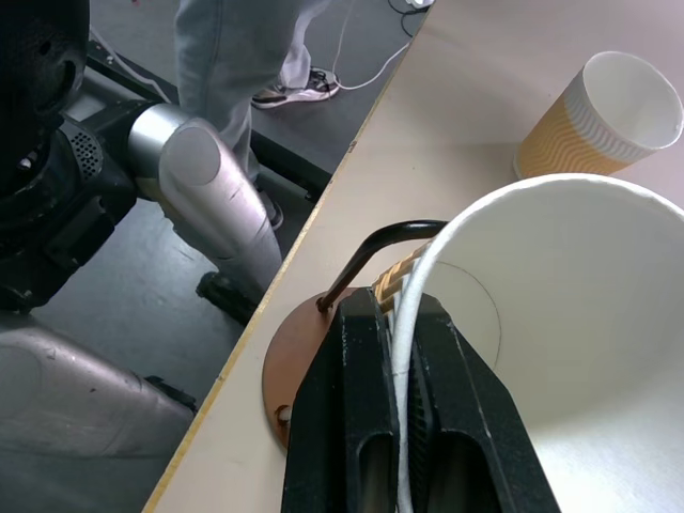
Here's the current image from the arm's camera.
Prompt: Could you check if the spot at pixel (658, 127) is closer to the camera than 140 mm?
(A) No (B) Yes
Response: A

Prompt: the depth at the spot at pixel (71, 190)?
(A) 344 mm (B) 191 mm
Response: A

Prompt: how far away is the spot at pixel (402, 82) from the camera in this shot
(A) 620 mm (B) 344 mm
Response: B

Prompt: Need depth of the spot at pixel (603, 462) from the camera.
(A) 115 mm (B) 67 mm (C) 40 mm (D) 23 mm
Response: A

